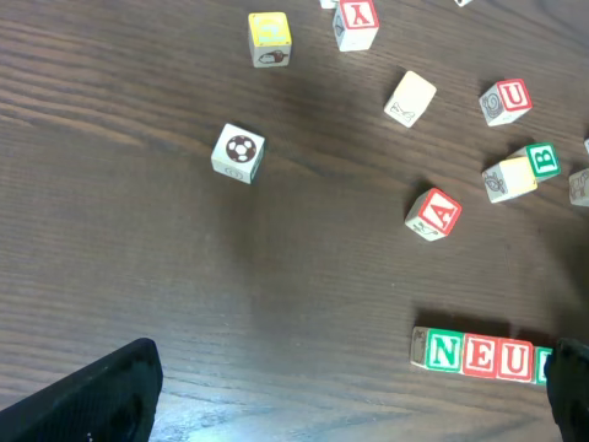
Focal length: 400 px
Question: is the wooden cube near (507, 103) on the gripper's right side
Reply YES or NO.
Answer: YES

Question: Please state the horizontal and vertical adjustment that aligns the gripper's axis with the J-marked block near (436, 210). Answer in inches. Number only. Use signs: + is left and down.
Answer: -2.7, 2.3

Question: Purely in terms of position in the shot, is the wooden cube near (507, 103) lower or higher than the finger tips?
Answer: higher

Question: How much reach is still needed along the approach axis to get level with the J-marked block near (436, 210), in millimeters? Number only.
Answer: 218

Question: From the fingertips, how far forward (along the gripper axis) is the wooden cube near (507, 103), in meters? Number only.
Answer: 0.295

